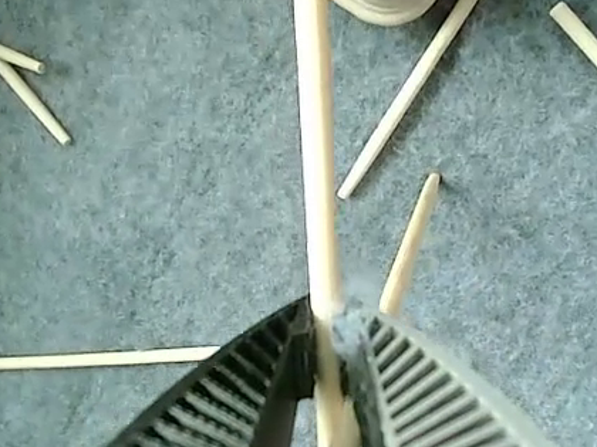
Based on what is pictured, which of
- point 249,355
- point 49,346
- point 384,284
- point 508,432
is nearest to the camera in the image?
point 508,432

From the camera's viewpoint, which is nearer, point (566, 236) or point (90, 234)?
point (566, 236)

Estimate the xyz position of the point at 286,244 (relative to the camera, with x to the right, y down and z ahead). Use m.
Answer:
(-0.004, 0.007, 0.225)

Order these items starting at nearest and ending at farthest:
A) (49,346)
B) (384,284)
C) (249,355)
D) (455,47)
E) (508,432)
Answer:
(508,432)
(249,355)
(455,47)
(384,284)
(49,346)

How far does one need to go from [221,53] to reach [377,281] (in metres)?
0.092

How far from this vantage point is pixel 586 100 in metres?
0.187

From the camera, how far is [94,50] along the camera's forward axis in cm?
22.0

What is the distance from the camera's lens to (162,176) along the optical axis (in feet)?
0.749

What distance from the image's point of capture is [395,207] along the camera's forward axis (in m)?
0.212

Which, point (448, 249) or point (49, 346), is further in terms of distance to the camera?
point (49, 346)

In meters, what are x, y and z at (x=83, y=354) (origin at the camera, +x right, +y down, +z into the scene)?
(-0.082, 0.050, 0.257)

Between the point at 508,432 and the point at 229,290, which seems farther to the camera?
the point at 229,290

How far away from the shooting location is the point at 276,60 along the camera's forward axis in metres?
0.207

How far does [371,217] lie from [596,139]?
75 mm

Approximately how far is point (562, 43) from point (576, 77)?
0.036ft

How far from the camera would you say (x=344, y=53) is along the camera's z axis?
0.202m

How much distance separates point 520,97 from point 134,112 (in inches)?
5.01

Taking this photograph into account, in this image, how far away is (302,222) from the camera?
0.725ft

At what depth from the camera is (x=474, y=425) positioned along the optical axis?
9.3cm

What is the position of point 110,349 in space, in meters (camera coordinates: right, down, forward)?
(-0.072, 0.049, 0.255)

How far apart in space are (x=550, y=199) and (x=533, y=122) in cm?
2.6

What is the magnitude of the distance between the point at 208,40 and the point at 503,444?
0.162m

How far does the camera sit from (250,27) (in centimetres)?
20.5
